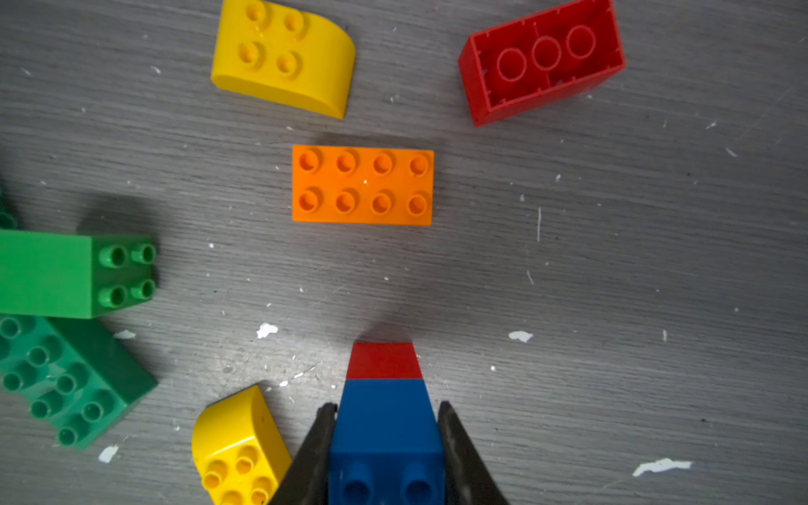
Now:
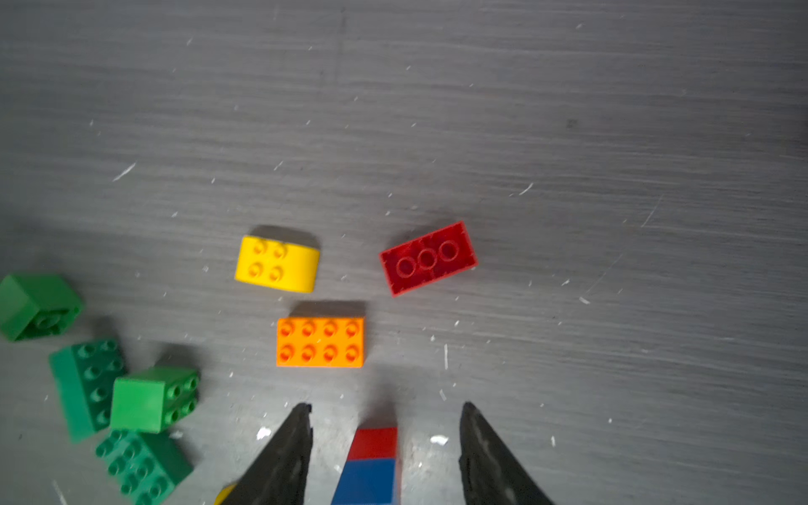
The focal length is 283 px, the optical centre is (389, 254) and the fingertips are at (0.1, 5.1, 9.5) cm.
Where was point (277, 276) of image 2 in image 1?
[292, 69]
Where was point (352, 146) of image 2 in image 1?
out of view
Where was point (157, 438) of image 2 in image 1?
[89, 335]
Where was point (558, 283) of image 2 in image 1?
[702, 126]
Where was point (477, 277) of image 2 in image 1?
[594, 110]
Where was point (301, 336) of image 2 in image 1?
[334, 173]
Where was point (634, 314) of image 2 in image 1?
[788, 174]
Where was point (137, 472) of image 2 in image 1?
[59, 385]
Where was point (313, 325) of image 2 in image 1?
[356, 157]
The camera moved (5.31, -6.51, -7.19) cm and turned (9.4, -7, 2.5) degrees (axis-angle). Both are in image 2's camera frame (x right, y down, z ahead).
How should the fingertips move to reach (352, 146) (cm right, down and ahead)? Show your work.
Match in image 1: out of view, so can't triangulate
Estimated depth ≈ 23.1 cm
Right of the camera ≈ -3.1 cm
Down from the camera ≈ -8.3 cm
Offset = (right, down, depth) - fingertips = (-3.1, -8.3, 23.1) - (0.1, 5.1, 9.5) = (-3.2, -13.4, 13.6) cm
Between the fingers? no
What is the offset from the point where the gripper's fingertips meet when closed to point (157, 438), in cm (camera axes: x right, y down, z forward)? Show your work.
Match in image 1: (89, 335)
Lens distortion: small, but non-square pixels can throw off triangulation
Estimated depth ≈ 21.3 cm
Right of the camera ≈ -17.5 cm
Down from the camera ≈ 12.9 cm
Offset = (right, down, depth) - fingertips = (-17.5, 12.9, 21.3) - (0.1, 5.1, 9.5) = (-17.6, 7.8, 11.8) cm
Between the fingers? no
